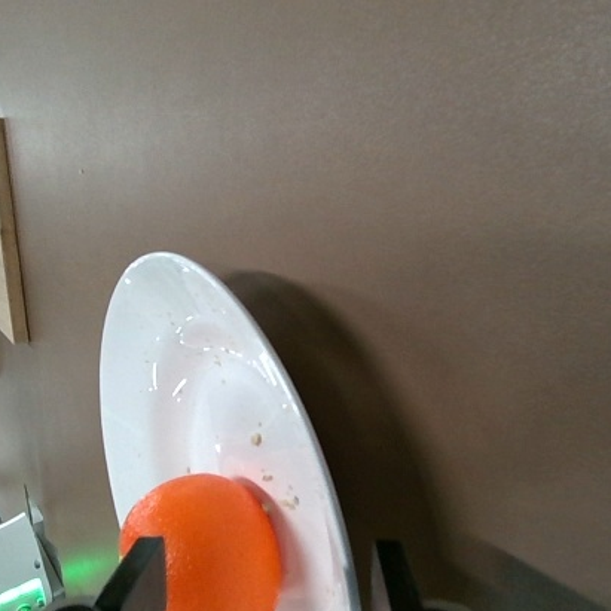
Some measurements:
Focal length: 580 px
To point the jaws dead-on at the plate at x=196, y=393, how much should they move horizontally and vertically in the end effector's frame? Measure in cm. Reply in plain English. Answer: Move 4.2 cm left and 3.0 cm up.
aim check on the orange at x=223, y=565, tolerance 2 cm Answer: no
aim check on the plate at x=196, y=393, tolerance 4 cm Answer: no
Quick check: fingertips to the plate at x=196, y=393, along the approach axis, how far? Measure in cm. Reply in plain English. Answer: About 12.1 cm along the axis.
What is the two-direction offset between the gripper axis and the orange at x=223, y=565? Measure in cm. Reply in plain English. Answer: You'd move 2.0 cm left and 2.3 cm down.
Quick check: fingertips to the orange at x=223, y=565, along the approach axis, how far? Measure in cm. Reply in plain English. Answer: Approx. 4.7 cm.
